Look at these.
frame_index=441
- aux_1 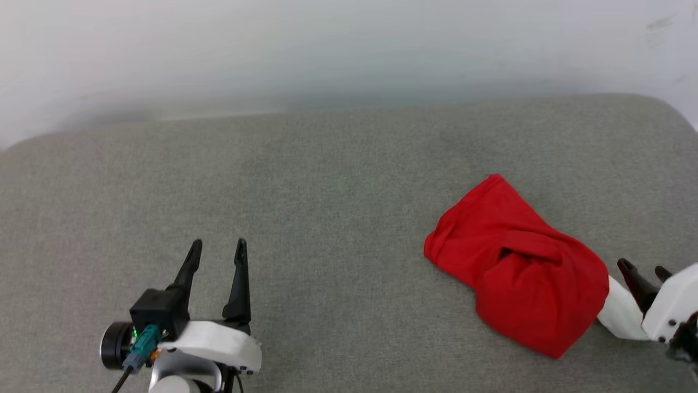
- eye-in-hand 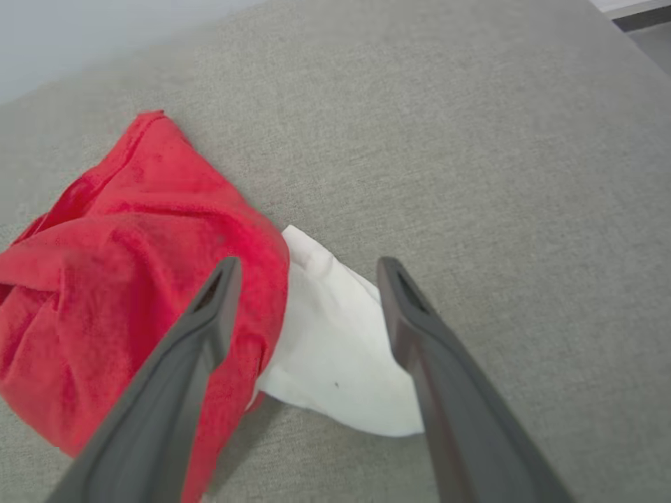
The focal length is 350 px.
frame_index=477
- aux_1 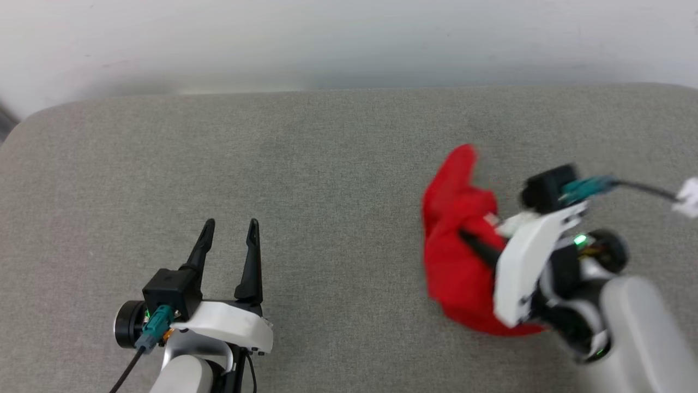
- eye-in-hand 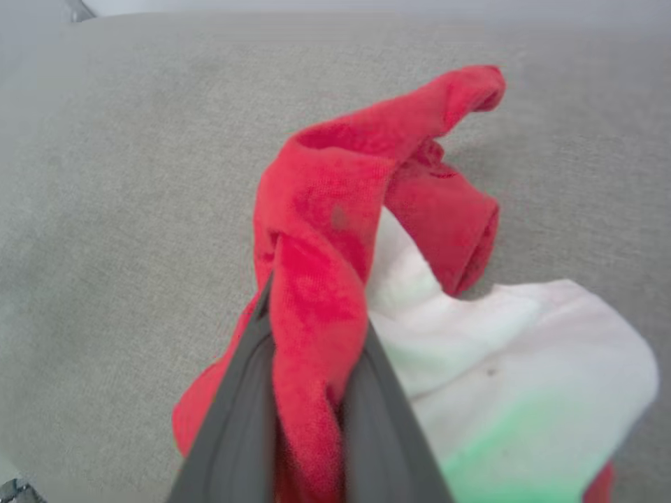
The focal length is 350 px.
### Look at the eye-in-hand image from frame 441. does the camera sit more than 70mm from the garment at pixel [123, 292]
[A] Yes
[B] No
A

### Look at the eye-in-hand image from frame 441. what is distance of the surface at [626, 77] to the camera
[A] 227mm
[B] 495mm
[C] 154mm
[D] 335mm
A

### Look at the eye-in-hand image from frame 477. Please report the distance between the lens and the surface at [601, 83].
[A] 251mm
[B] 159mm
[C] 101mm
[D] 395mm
A

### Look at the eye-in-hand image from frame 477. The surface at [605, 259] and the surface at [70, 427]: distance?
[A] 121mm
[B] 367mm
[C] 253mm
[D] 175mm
B

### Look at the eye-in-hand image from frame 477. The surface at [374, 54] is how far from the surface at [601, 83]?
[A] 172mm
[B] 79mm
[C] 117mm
A

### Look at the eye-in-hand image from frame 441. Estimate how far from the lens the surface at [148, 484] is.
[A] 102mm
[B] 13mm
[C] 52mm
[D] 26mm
C

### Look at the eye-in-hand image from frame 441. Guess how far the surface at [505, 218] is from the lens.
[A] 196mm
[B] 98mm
A

